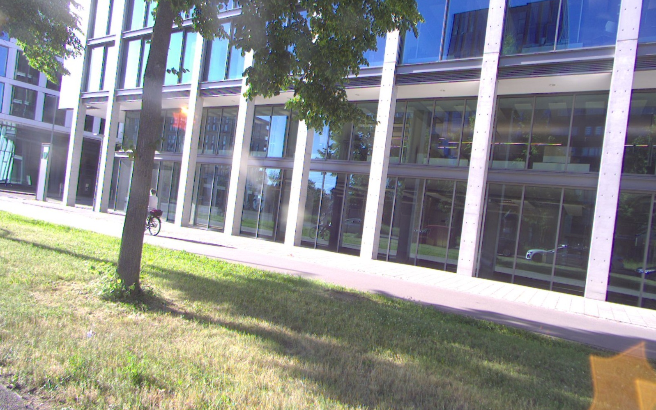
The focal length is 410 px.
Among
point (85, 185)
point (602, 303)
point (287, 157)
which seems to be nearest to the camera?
point (602, 303)

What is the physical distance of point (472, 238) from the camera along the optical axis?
43.8 feet

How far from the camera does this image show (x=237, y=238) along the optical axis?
61.1ft

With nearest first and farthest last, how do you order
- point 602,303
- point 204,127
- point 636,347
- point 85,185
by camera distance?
1. point 636,347
2. point 602,303
3. point 204,127
4. point 85,185

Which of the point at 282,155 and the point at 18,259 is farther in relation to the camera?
the point at 282,155

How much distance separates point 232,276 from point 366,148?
2218cm

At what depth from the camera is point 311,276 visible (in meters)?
10.4

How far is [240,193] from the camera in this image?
1965 centimetres

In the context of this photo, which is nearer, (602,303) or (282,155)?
(602,303)

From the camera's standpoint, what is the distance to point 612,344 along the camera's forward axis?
664 centimetres

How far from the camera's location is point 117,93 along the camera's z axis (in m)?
25.9

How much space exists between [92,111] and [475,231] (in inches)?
1134

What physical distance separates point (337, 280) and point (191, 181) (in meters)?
14.2

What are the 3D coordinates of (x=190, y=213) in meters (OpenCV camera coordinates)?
(-7.33, 0.45, 21.88)

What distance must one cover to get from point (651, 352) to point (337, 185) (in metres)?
15.4

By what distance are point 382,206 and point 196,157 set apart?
11.3 metres

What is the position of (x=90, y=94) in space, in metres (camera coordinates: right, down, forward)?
(-15.67, -7.03, 27.59)

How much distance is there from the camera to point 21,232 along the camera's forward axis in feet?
35.6

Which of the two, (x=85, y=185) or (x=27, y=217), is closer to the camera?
(x=27, y=217)

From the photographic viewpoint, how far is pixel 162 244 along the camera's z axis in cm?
1363

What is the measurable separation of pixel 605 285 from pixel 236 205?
14.9 meters

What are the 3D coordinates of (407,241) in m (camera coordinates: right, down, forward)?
(3.64, 1.59, 18.31)

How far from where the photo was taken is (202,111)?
22.0 metres
